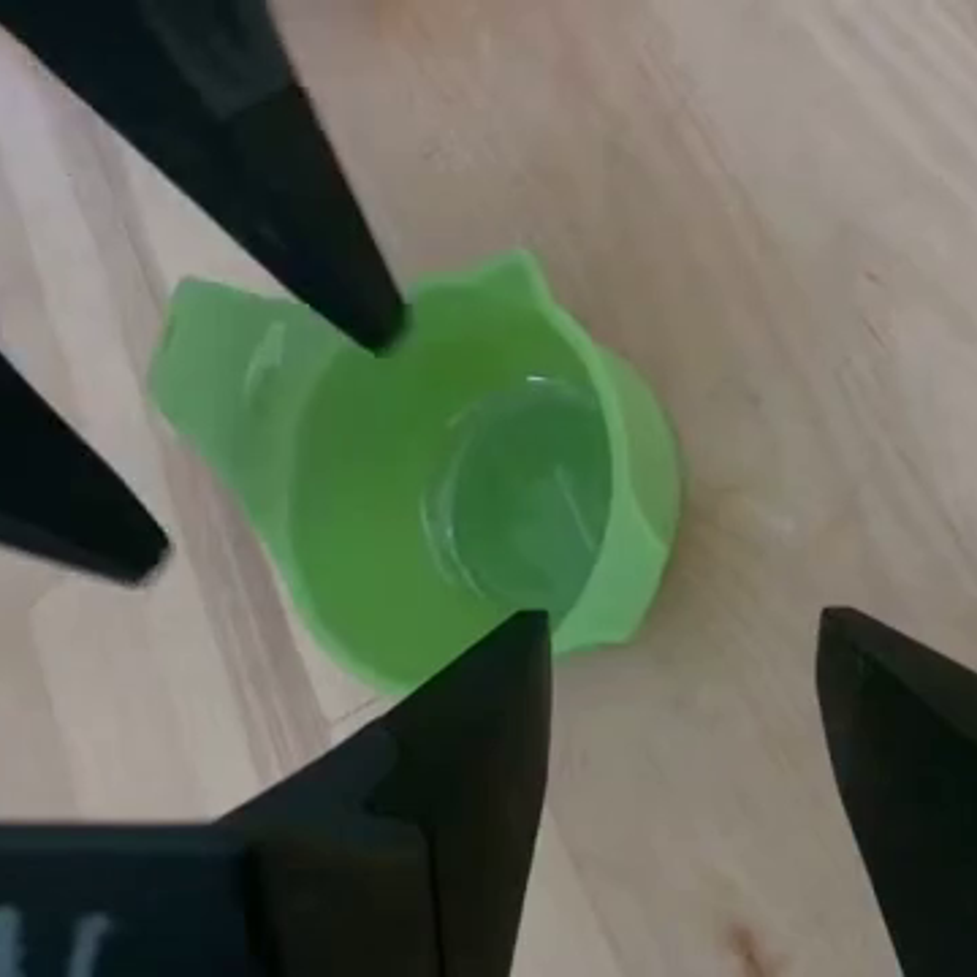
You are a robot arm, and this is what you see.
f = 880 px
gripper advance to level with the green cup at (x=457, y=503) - 7 cm
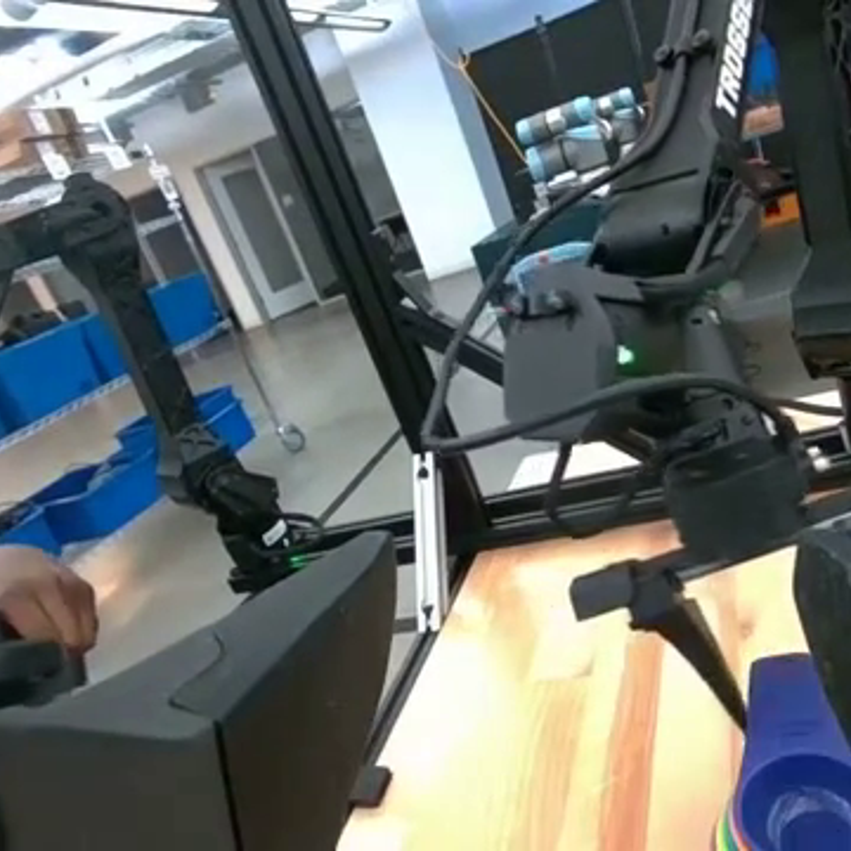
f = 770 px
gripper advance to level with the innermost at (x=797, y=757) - 14 cm
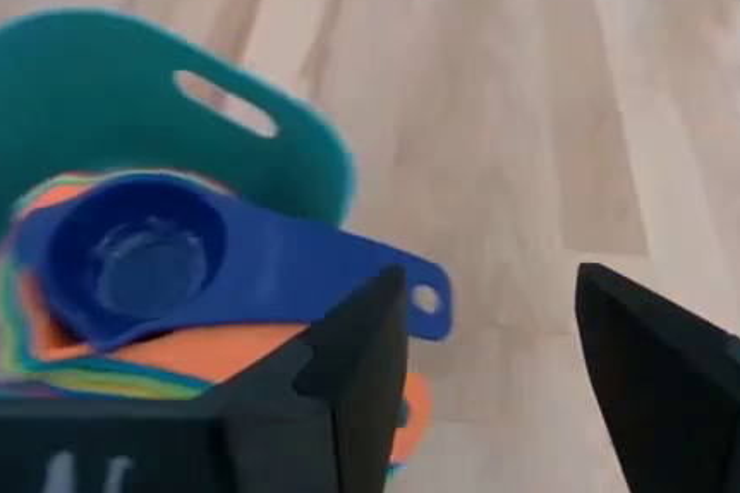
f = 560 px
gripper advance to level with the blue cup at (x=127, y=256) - 7 cm
